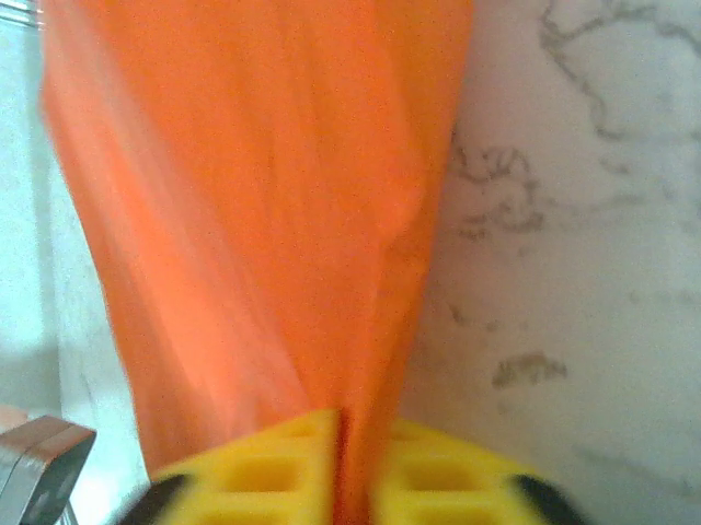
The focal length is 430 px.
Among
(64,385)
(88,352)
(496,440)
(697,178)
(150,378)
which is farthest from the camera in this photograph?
(64,385)

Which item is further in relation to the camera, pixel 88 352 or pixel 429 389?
pixel 88 352

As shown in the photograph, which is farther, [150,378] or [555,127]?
[150,378]

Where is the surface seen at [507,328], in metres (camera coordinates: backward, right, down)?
(-0.079, 0.029, 0.012)

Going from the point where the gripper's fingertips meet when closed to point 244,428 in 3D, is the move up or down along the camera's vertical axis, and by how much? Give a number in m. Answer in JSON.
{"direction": "down", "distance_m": 0.022}

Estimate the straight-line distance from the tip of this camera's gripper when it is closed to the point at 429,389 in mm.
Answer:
19

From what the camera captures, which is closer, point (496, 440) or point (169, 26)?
point (496, 440)

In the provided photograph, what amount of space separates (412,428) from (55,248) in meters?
0.632

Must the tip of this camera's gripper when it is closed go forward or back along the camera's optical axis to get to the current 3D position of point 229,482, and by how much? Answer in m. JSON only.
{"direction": "back", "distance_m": 0.023}

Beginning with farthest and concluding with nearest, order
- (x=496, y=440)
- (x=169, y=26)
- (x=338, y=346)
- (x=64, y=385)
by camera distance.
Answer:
(x=64, y=385) > (x=169, y=26) > (x=338, y=346) > (x=496, y=440)

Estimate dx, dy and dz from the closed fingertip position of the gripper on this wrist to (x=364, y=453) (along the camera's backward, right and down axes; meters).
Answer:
(0.018, 0.002, -0.003)

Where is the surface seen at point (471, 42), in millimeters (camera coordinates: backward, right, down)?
(-82, 23, -43)

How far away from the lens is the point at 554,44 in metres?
0.070

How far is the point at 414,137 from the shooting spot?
0.292ft

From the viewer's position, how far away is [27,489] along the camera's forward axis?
0.156m

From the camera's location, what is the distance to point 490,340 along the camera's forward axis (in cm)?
8.2

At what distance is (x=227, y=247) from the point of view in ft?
0.465

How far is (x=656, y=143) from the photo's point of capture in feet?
0.197

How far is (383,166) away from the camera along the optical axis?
0.308ft

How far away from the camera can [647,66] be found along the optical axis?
61 mm

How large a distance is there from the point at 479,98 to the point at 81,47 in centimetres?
21.9

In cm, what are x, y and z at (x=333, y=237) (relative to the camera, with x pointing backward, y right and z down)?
(-10.5, -0.4, -0.7)

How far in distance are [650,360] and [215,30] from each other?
0.456 feet

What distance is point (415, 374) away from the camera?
0.318 feet

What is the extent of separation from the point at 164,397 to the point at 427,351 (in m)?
0.178

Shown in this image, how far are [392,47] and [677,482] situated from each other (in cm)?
8.9

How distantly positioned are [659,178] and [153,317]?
0.210 meters
